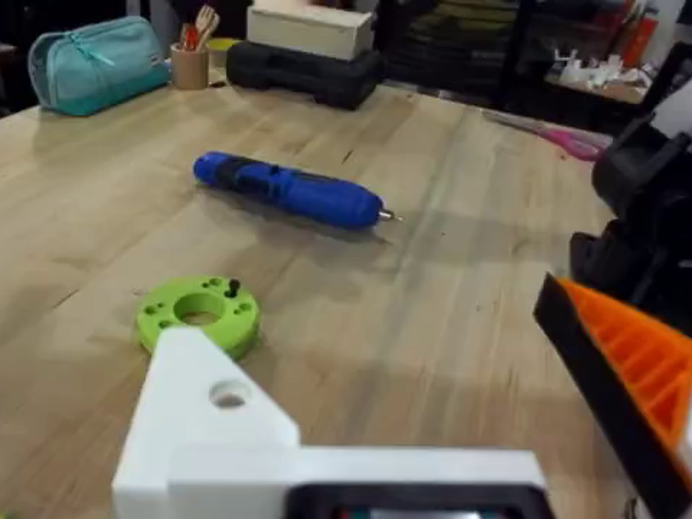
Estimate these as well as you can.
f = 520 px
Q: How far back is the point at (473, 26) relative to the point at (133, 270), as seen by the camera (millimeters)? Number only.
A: 1647
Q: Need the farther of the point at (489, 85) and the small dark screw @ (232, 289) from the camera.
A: point at (489, 85)
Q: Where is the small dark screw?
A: In the green ring-shaped part
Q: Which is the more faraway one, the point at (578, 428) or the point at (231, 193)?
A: point at (231, 193)
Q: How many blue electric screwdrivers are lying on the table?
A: There is one blue electric screwdriver.
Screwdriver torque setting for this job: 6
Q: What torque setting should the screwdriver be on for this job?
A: Setting 6
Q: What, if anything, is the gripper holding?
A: The gripper is not holding anything.
